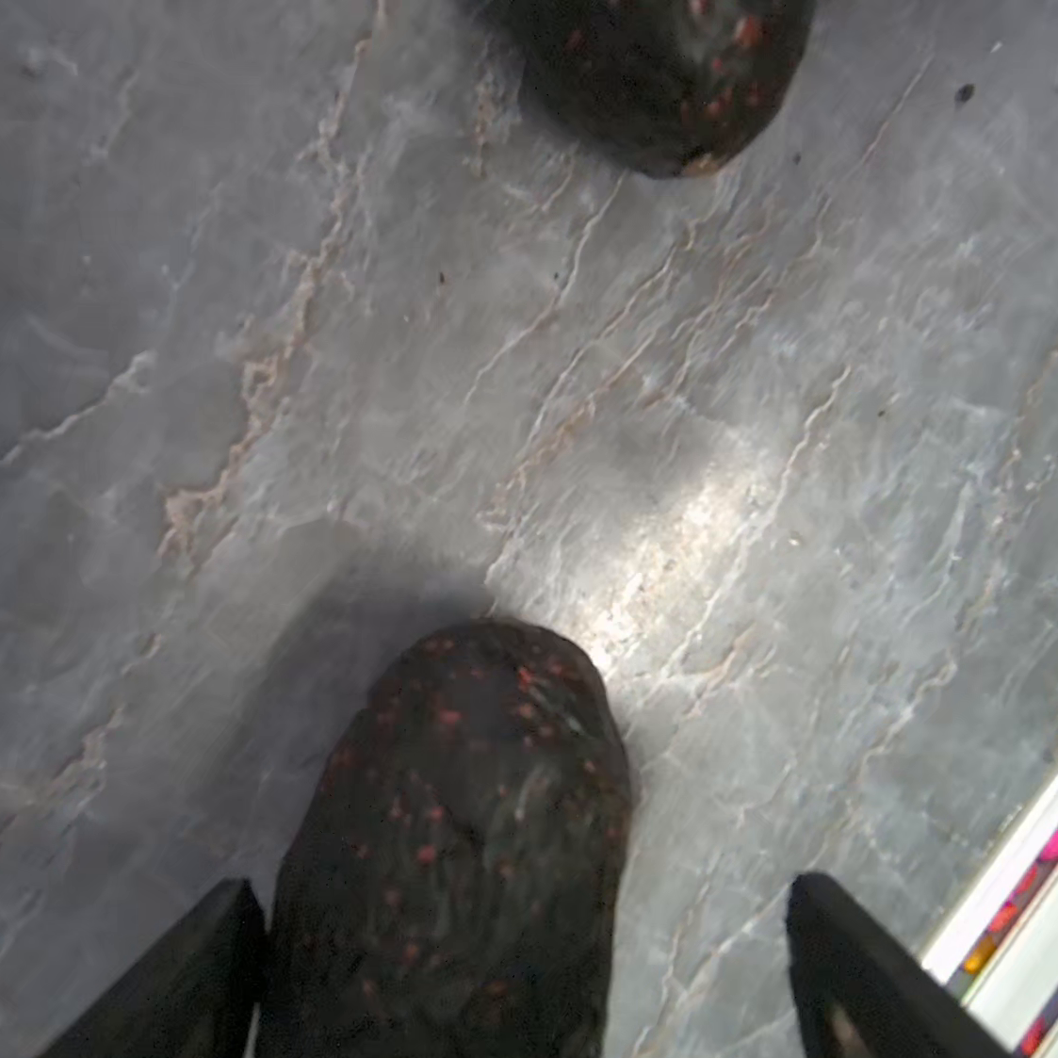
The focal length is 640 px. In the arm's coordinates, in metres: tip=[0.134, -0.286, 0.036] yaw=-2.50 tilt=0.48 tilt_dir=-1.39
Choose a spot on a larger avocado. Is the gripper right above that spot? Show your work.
Larger avocado: pixel (660, 76)
Spot straight below the gripper: (500, 924)
Offset right in the picture ≈ 0.020 m
Offset up in the picture ≈ 0.111 m
Picture right, in the arm's axes = (cos(yaw), sin(yaw)) = (cos(-2.50), sin(-2.50)) = (-0.801, -0.598)
Picture up, in the arm's axes = (-sin(yaw), cos(yaw)) = (0.598, -0.801)
Move = offset right · picture right + offset up · picture up = 0.020 · (-0.801, -0.598) + 0.111 · (0.598, -0.801) = (0.050, -0.101) m
New position = tip + move = (0.134, -0.286) + (0.050, -0.101) = (0.184, -0.387) m
Distance to move = √(0.050² + (-0.101)²) = 0.113 m
Lined up (within 0.02 m)? 0.113 ≥ 0.02, so no
